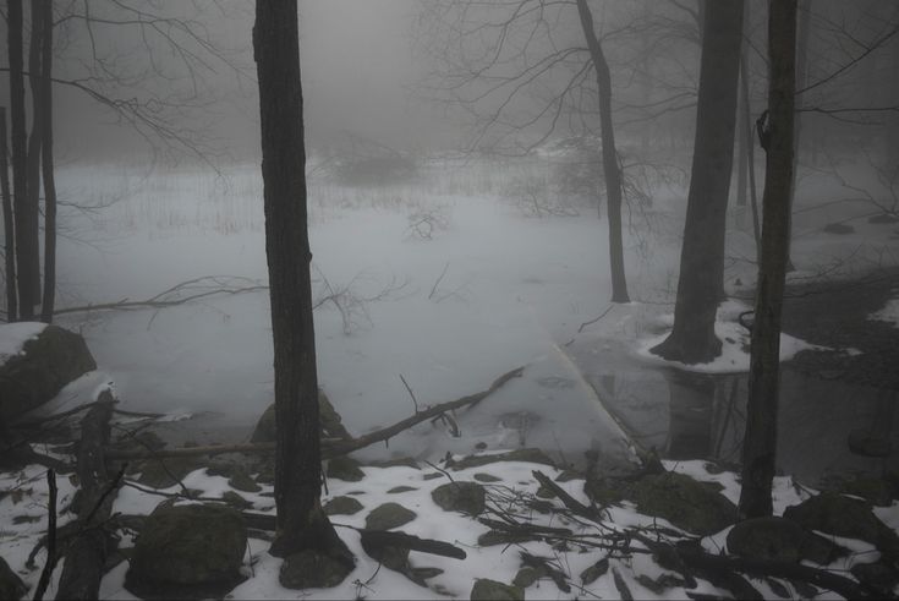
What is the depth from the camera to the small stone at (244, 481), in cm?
483.2
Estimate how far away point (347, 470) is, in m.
5.281
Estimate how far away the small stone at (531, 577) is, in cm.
351.8
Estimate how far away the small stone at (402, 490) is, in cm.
484.0
